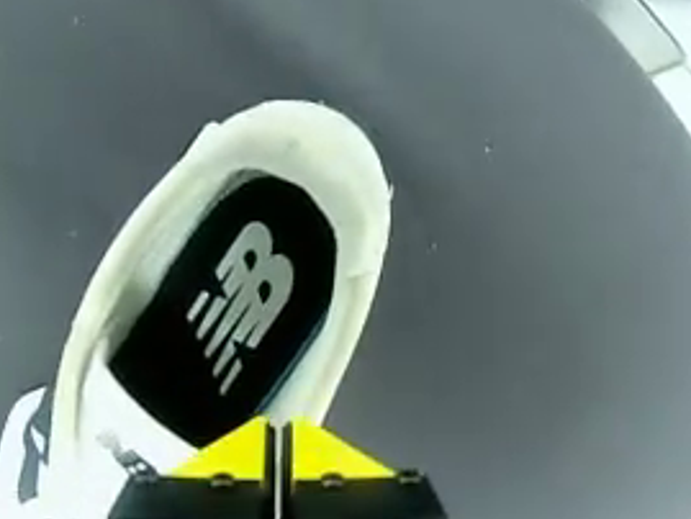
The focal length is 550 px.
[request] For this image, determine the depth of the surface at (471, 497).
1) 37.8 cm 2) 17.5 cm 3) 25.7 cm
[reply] 3)
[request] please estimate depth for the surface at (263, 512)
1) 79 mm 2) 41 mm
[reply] 1)
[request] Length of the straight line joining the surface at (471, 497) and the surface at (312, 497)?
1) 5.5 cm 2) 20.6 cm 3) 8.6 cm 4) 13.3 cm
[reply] 2)
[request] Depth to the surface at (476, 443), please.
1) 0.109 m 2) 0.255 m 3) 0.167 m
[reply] 2)
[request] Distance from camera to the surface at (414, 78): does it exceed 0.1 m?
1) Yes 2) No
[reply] 1)
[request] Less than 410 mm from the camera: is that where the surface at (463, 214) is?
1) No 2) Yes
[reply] 2)
